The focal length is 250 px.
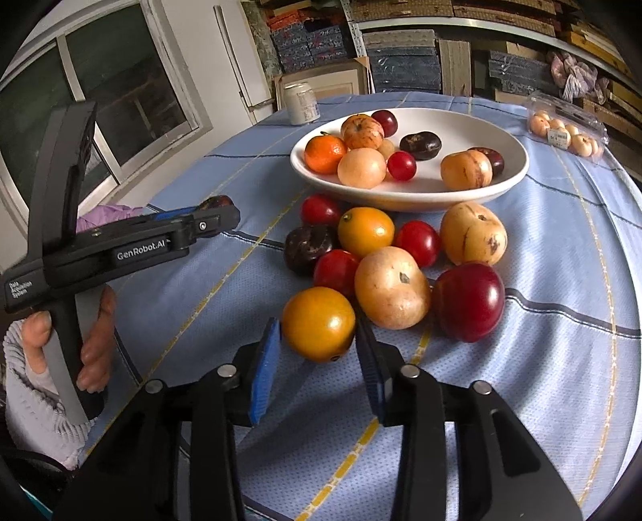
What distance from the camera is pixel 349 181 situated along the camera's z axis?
0.20 meters

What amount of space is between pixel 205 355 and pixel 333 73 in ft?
4.85

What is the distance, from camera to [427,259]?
0.14 metres

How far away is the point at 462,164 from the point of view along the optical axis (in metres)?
0.15

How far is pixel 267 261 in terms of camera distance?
0.20 m

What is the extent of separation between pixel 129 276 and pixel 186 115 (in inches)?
52.74

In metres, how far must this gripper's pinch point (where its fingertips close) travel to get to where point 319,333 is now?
0.02

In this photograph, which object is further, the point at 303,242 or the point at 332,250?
the point at 303,242

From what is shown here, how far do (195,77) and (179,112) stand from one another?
0.768 feet

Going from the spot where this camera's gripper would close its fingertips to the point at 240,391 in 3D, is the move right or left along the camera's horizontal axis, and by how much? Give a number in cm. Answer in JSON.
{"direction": "left", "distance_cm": 2.7}

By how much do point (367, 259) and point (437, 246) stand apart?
0.172ft

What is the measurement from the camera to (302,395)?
0.12 m

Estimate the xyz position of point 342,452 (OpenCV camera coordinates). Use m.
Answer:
(0.012, 0.090, 0.092)

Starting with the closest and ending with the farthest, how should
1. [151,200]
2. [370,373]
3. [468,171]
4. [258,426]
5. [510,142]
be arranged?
[370,373], [258,426], [468,171], [510,142], [151,200]

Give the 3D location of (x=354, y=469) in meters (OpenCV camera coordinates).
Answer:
(0.017, 0.097, 0.086)

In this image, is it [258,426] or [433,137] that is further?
[433,137]

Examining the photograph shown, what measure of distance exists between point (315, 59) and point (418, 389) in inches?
68.30

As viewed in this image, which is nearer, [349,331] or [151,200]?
[349,331]

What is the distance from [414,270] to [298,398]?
3.60 inches

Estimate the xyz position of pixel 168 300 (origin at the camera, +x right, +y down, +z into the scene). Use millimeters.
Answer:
(-138, 34, 199)

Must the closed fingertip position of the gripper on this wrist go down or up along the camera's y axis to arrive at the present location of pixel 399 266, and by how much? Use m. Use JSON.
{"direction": "up", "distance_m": 0.035}

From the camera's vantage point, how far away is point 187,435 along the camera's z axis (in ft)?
0.36

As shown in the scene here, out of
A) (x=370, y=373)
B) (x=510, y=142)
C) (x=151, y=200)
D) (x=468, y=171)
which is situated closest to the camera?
(x=370, y=373)

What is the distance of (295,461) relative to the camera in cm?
9.3

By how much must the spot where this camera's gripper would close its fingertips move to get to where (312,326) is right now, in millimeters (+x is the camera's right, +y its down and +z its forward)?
(-3, -8, -21)

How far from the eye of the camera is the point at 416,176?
0.21m

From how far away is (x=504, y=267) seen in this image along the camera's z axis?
5.12 inches
